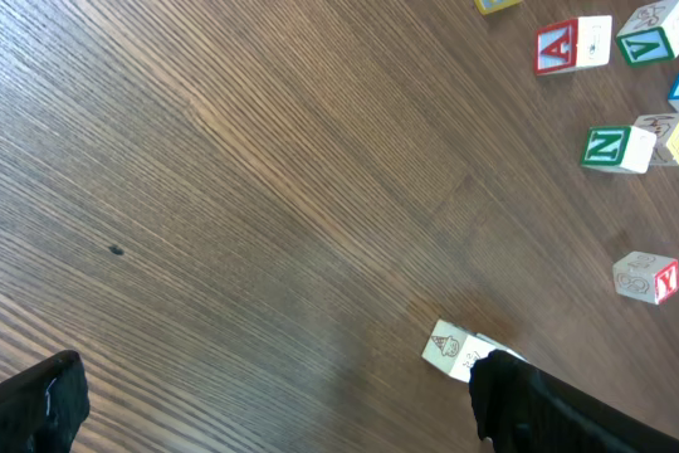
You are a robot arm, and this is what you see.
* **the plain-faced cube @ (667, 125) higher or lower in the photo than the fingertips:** Higher.
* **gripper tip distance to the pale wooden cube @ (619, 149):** 32 centimeters.
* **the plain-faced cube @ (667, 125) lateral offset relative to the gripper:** 29 centimeters right.
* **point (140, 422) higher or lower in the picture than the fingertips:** Lower.
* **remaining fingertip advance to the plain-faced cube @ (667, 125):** 24 centimeters.
